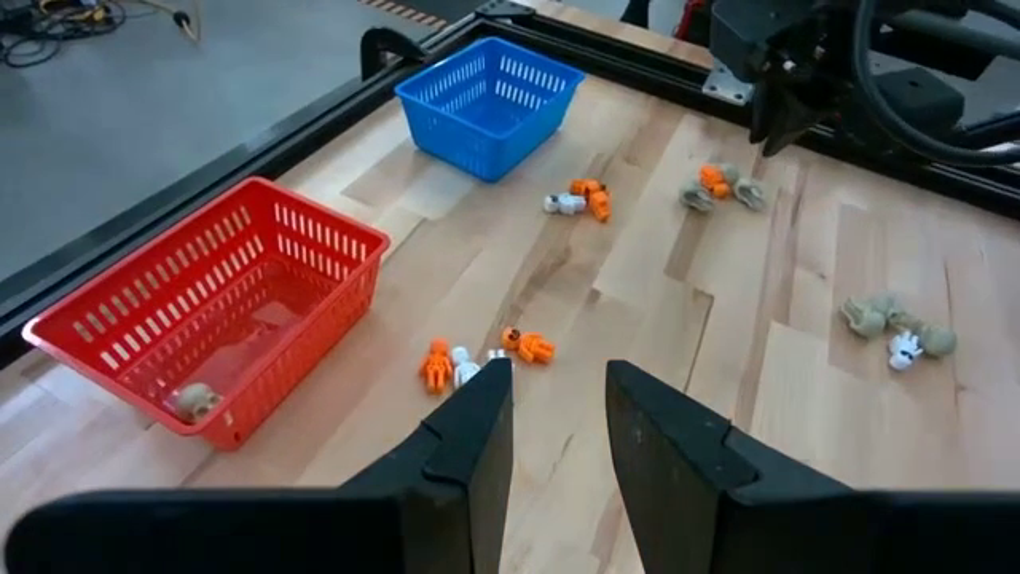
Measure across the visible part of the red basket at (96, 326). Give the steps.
Actual size ≈ 11.7 cm
Edge pixels: (155, 239), (304, 379)
Size in pixels = √((304 - 155)² + (379 - 239)²) = 204 px
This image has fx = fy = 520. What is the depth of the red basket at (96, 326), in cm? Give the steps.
Distance from the camera = focal length · actual size / size in pixels = 520 · 11.7 / 204 = 29.8 cm
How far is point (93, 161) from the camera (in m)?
1.67
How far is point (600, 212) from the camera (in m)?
0.43
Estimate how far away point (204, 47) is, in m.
2.21
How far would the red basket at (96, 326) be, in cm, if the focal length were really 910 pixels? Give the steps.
Distance from the camera = focal length · actual size / size in pixels = 910 · 11.7 / 204 = 52.2 cm
